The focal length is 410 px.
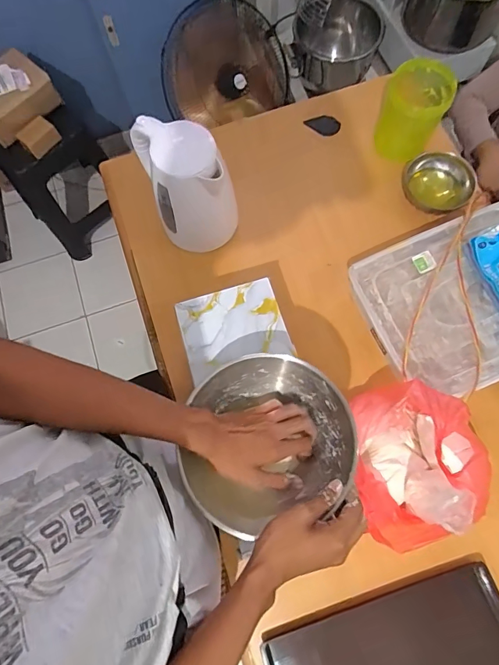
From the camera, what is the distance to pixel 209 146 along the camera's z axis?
2.090ft

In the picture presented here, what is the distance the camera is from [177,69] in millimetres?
1485

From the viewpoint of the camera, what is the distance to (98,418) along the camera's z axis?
0.426 meters

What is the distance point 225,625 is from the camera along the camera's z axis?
39.7 centimetres

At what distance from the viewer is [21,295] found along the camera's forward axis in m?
1.669

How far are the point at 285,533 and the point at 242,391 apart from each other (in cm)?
20.1

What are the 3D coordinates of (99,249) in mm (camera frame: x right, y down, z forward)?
(-594, -331, 1644)

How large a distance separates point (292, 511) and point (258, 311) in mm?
299

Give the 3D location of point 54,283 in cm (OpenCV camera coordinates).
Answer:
(-79.1, -19.7, 168.0)

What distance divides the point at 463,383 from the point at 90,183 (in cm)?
156.6

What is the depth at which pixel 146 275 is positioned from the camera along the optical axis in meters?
0.817

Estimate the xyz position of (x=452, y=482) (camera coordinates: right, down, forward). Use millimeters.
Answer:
(260, 192, 531)

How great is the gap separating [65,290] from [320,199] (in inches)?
49.21

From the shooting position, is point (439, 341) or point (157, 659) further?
point (439, 341)

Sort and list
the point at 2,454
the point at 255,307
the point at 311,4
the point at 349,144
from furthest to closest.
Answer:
the point at 311,4 → the point at 349,144 → the point at 255,307 → the point at 2,454

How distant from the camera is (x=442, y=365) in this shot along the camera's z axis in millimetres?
693

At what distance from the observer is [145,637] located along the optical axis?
13.28 inches

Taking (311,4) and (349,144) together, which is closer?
(349,144)

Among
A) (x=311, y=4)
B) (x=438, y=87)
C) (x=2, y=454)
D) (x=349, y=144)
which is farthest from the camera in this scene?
(x=311, y=4)

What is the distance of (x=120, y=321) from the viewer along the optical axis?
1.602 m

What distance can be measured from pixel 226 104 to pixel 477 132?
808 mm

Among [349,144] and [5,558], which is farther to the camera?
[349,144]

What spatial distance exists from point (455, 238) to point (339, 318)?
255 mm
